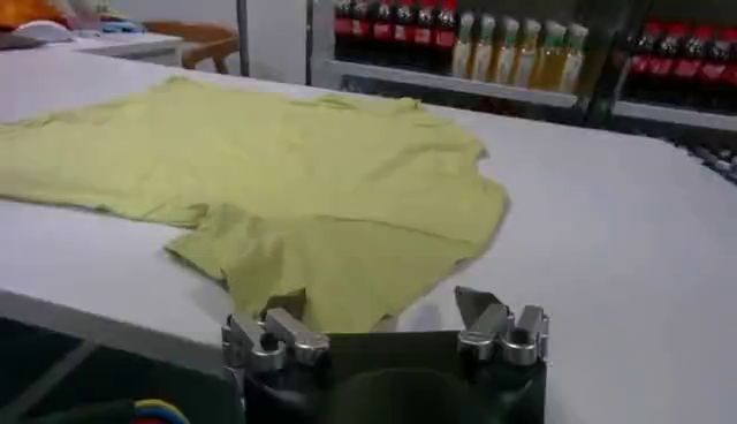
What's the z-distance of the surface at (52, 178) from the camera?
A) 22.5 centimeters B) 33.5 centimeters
B
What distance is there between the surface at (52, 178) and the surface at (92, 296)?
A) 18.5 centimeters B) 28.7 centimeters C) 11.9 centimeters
A
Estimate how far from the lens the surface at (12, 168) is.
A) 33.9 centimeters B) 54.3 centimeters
A
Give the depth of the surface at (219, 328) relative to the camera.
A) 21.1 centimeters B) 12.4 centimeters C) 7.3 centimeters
A
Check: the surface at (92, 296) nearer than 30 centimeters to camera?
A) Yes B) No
A
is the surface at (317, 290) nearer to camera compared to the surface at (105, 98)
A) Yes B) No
A
